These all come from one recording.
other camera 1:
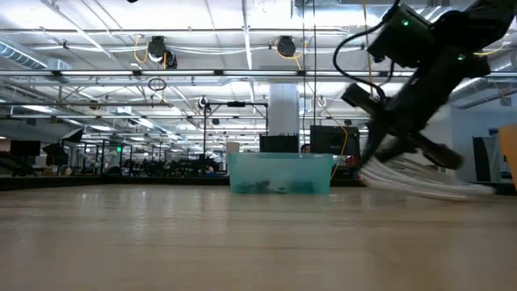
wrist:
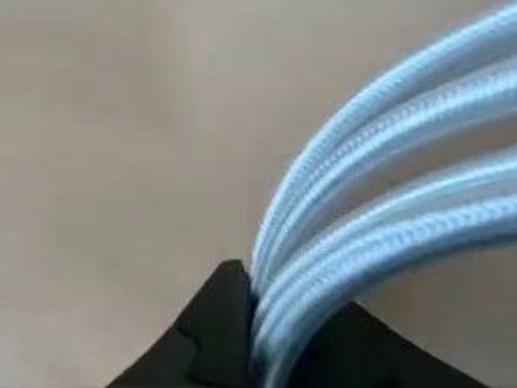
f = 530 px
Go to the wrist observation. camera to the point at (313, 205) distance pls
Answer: roughly 10.3 centimeters
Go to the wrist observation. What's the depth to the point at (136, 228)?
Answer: roughly 14.5 centimeters
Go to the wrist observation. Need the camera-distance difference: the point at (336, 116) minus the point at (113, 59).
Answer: roughly -2.5 centimeters
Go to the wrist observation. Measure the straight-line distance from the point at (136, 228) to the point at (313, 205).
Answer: roughly 6.1 centimeters
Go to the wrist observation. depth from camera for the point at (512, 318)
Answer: roughly 10.9 centimeters
